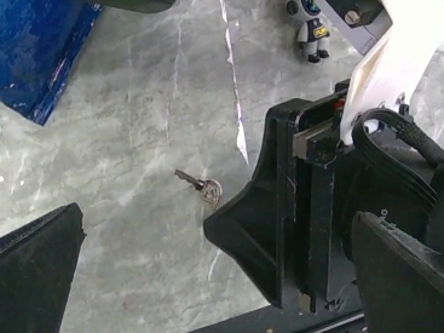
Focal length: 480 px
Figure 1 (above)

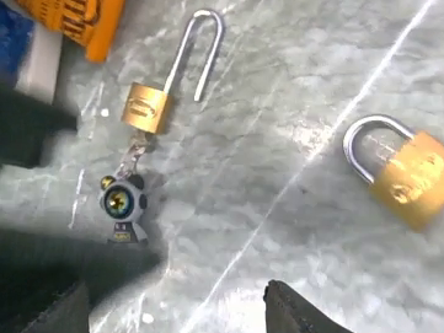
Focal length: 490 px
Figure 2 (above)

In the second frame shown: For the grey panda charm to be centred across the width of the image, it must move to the right.
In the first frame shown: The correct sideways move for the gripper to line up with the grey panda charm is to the right.
